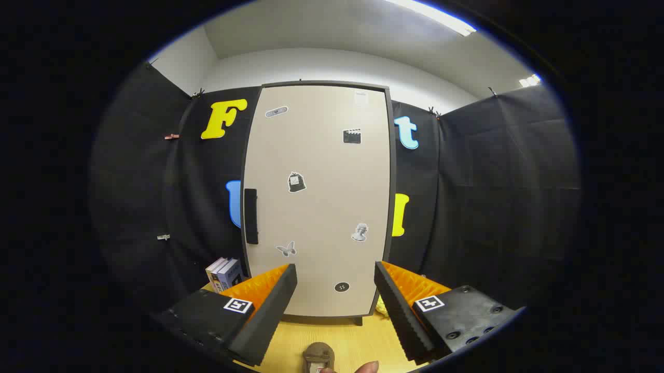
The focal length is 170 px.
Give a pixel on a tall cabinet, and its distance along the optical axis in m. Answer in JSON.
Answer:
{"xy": [319, 197], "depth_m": 0.391}

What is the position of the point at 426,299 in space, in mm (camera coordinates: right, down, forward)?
(51, 69, 67)

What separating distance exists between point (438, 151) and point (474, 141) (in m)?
0.360

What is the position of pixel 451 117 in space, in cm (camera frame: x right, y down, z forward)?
(82.8, -62.7, 89.6)

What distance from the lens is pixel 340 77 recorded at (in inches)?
42.08

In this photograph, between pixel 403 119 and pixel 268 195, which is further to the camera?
pixel 403 119

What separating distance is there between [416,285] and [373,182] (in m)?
0.321

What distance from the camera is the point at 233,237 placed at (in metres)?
0.834

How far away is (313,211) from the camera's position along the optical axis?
0.391 m

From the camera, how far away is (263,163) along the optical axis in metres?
0.380

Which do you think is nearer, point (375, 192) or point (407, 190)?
point (375, 192)

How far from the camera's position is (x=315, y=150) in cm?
38.8

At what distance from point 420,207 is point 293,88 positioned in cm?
116.0

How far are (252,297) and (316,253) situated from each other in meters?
0.322

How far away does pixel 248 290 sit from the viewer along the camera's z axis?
0.089 metres

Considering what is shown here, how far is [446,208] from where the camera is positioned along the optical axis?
0.982m

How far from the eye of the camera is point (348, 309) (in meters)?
0.393

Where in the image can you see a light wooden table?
[358, 339]

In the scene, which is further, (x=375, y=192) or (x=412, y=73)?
(x=412, y=73)
